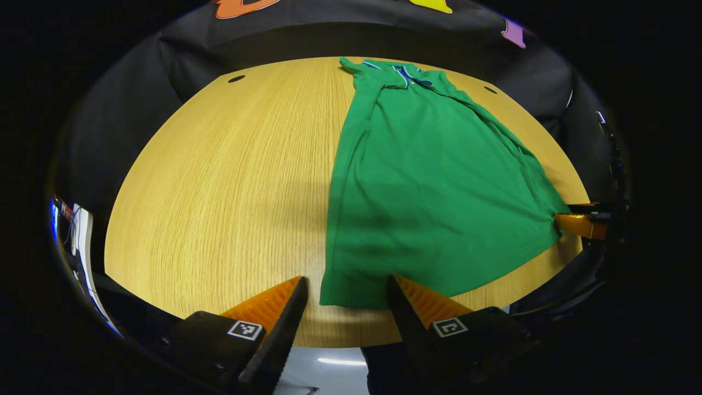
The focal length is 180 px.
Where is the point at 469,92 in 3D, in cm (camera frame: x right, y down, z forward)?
(37.1, -37.7, 35.0)

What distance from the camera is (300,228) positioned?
150mm

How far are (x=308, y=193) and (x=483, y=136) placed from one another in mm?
293

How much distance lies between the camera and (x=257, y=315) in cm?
7.2

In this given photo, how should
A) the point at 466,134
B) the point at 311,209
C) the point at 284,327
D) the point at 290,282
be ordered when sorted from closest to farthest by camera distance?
1. the point at 284,327
2. the point at 290,282
3. the point at 311,209
4. the point at 466,134

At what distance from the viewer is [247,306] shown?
0.256 feet

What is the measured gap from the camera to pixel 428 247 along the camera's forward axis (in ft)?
0.48

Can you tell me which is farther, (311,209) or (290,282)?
(311,209)

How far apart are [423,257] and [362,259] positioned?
0.06 meters

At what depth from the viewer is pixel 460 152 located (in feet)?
0.65

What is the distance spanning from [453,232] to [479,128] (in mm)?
229

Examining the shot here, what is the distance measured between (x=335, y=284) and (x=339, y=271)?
13 millimetres

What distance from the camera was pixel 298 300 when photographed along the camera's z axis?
10.4 centimetres

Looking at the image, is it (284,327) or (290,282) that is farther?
(290,282)

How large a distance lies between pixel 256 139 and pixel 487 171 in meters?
0.32

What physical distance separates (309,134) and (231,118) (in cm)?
17.3

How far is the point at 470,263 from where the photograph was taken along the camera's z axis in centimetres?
13.9

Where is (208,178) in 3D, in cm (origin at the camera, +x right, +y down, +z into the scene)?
(-18.0, -3.1, 16.9)

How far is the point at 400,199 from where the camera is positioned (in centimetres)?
16.5

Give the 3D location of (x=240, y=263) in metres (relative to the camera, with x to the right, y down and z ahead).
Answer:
(-0.101, 0.066, 0.130)

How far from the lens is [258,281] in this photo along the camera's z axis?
0.411 feet

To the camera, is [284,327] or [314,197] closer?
[284,327]

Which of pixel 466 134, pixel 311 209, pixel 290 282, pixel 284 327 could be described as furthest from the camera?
pixel 466 134
